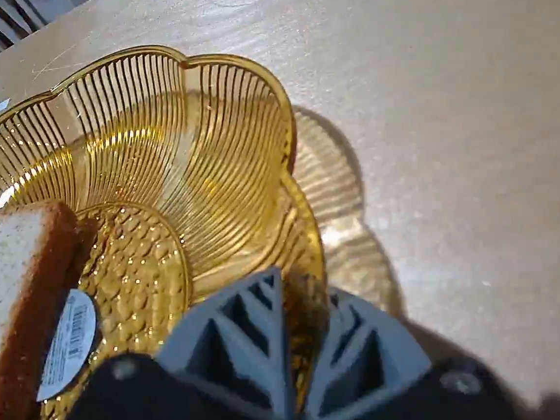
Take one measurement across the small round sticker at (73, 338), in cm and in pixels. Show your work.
Actual size ≈ 3.2 cm
Edges: (54, 395), (88, 295)
Apparent size = √((88 - 54)² + (395 - 295)²) = 106 px
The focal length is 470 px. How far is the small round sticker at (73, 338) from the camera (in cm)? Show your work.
Depth = focal length · actual size / apparent size = 470 · 3.2 / 106 = 14.2 cm
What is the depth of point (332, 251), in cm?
13.9
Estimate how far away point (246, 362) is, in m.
0.081
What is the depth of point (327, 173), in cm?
15.6
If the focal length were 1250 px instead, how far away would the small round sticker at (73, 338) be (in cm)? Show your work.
Depth = focal length · actual size / apparent size = 1250 · 3.2 / 106 = 37.7 cm
